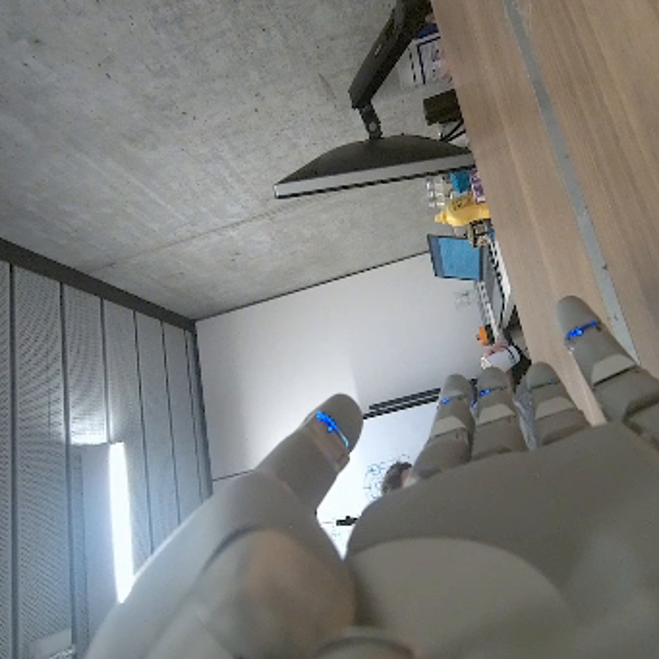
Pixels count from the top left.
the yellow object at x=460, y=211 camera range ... 1312 mm
